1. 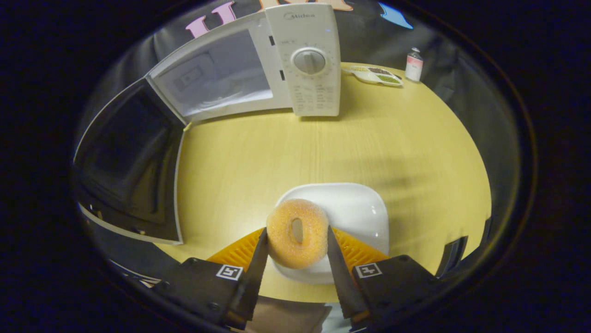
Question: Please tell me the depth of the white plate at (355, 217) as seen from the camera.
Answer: Relative to the camera, the white plate at (355, 217) sits at a depth of 0.157 meters.

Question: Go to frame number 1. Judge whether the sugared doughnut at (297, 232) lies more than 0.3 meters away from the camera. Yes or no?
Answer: no

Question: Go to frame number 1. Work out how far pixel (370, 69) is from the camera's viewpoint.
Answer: Along the camera's viewing axis, pixel (370, 69) is 0.333 meters out.

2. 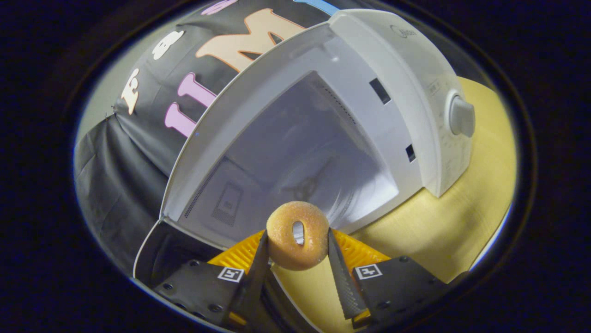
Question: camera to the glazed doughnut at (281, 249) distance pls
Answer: The camera depth at the glazed doughnut at (281, 249) is 0.113 meters.

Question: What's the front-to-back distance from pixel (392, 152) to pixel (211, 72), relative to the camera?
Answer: Subtracting the depth of pixel (392, 152) from that of pixel (211, 72) gives 0.235 meters.

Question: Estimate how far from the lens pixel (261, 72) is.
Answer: Pixel (261, 72) sits 0.076 meters from the camera.

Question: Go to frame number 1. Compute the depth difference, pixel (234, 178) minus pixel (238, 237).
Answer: From the camera, pixel (234, 178) is more distant than pixel (238, 237) by 0.048 meters.

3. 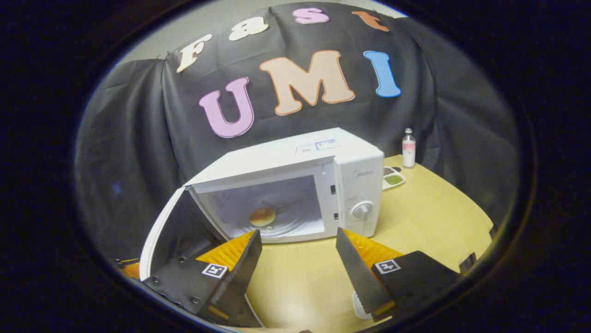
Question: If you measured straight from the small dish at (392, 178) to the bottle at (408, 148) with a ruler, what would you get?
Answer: The 3D distance between the small dish at (392, 178) and the bottle at (408, 148) comes to 0.172 meters.

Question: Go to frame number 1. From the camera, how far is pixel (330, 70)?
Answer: Pixel (330, 70) sits 0.148 meters from the camera.

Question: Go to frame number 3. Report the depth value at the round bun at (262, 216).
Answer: Along the camera's viewing axis, the round bun at (262, 216) is 0.403 meters out.

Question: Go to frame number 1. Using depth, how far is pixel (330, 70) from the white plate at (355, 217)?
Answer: Taking depth into account, pixel (330, 70) and the white plate at (355, 217) are 0.216 meters apart.

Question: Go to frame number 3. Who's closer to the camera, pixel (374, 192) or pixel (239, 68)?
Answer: In the comparison between pixel (374, 192) and pixel (239, 68), the closer to the camera is pixel (374, 192).

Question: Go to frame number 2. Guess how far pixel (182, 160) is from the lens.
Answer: The camera depth at pixel (182, 160) is 0.112 meters.

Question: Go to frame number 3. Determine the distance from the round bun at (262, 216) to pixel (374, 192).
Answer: distance from the round bun at (262, 216) to pixel (374, 192) is roughly 0.311 meters

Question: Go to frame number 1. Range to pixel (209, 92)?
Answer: Looking through the camera, pixel (209, 92) is about 0.295 meters away.

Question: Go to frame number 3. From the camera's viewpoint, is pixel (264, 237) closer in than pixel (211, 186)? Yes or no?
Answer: no

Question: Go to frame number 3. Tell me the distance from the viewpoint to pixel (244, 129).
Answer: Pixel (244, 129) is at a depth of 0.636 meters.

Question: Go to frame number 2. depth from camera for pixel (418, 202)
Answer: Pixel (418, 202) is at a depth of 0.146 meters.

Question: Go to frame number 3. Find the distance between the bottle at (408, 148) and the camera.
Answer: The distance between the lens and the bottle at (408, 148) is 0.480 meters.

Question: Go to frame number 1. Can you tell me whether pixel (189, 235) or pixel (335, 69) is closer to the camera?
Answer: Of pixel (189, 235) and pixel (335, 69), the shallower in depth is pixel (335, 69).

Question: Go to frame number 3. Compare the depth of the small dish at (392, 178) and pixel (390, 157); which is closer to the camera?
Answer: Out of the small dish at (392, 178) and pixel (390, 157), closest to the camera is the small dish at (392, 178).

